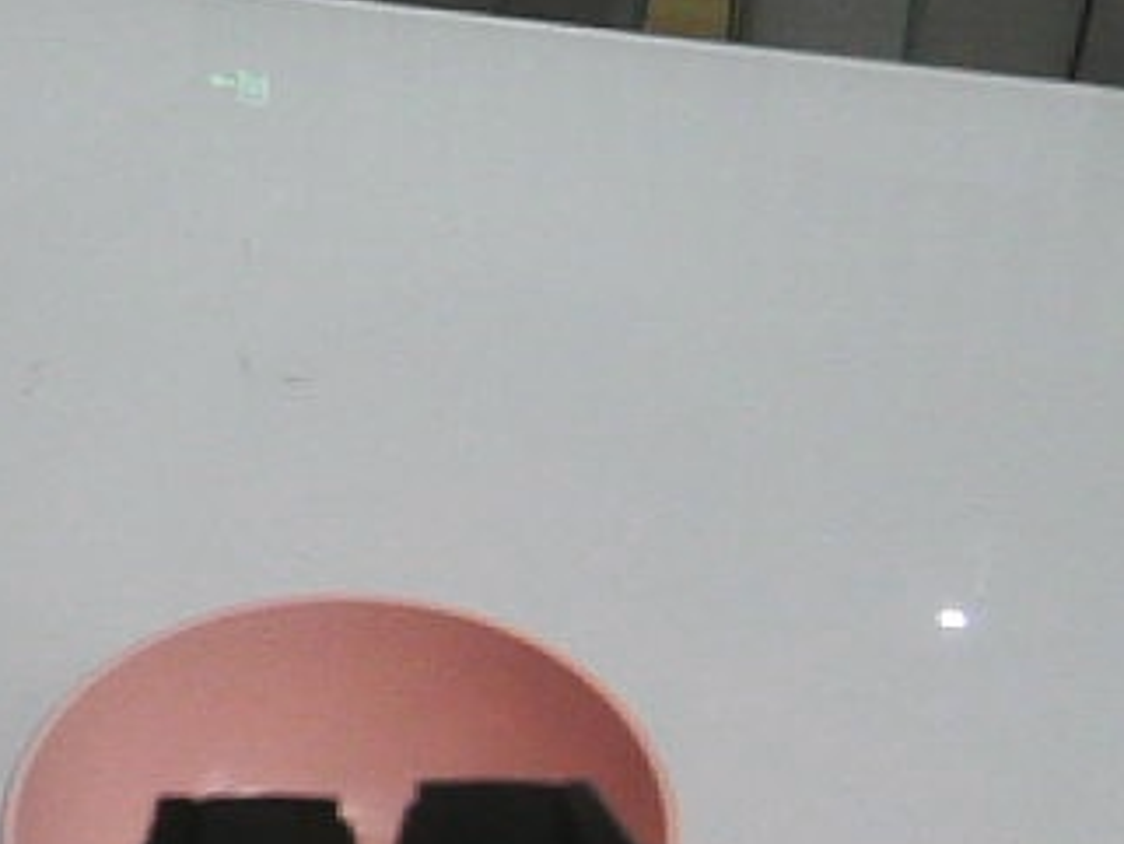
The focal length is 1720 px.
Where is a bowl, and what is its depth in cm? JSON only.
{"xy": [341, 698], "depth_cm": 41.0}
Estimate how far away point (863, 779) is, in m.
0.435
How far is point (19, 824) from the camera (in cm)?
34.8
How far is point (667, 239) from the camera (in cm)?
69.7
